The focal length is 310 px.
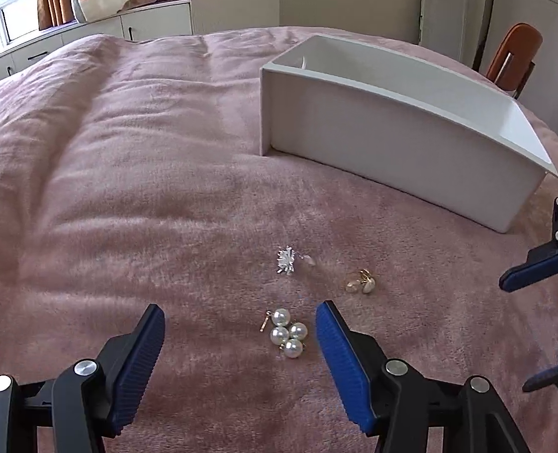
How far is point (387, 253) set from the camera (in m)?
0.237

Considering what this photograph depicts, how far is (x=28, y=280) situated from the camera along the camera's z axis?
0.167 metres

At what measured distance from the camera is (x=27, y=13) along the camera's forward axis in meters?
1.222

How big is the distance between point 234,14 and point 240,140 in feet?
3.671

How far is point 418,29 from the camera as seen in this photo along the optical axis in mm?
1340

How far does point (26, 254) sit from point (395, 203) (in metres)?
0.330

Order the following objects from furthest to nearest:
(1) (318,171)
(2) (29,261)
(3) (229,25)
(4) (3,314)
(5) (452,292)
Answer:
(3) (229,25) > (1) (318,171) > (5) (452,292) > (2) (29,261) > (4) (3,314)

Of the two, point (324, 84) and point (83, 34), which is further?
point (83, 34)

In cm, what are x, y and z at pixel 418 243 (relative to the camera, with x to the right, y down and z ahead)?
(12.3, 1.4, 24.8)

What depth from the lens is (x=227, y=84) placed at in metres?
0.420

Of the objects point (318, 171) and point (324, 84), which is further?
point (318, 171)

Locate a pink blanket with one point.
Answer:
(85, 197)

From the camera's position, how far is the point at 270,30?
0.729 m

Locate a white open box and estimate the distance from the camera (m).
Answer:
(399,138), 0.252 m

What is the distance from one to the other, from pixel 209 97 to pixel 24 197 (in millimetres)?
270

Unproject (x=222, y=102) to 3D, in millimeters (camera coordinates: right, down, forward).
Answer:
(-72, -167, 379)

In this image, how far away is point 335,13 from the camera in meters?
1.205

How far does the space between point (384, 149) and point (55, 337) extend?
0.304 m

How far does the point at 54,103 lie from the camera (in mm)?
313
